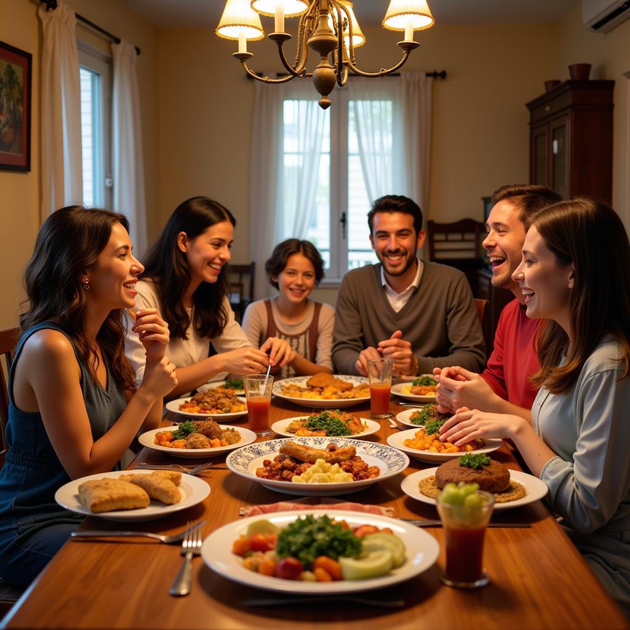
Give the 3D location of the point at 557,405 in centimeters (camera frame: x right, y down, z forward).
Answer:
(55, 21, 161)

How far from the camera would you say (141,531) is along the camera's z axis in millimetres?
1281

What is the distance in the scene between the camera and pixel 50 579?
3.51ft

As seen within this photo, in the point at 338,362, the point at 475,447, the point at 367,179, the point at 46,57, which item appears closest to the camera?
the point at 475,447

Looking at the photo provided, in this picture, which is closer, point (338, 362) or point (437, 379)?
point (437, 379)

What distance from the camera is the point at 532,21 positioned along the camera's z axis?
248 inches

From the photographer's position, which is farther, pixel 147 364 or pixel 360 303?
pixel 360 303

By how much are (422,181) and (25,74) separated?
3575mm

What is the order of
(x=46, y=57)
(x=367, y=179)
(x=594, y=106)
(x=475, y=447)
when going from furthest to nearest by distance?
1. (x=367, y=179)
2. (x=594, y=106)
3. (x=46, y=57)
4. (x=475, y=447)

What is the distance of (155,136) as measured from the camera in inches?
260

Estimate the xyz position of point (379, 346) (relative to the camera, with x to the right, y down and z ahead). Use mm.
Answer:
(238, 114, 2615)

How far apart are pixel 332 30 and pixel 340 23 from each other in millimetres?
64

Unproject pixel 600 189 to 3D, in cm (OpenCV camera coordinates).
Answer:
(200, -88, 498)

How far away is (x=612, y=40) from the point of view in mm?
4984

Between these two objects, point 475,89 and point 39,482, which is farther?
point 475,89

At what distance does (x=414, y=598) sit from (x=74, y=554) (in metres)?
0.56

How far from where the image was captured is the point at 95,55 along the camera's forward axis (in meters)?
5.15

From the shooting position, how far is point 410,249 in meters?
3.22

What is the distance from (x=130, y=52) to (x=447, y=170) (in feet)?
9.61

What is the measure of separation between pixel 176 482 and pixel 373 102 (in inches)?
218

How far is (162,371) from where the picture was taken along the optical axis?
6.12 feet

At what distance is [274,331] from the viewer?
3.35 meters

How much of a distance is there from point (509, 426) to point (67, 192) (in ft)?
11.5
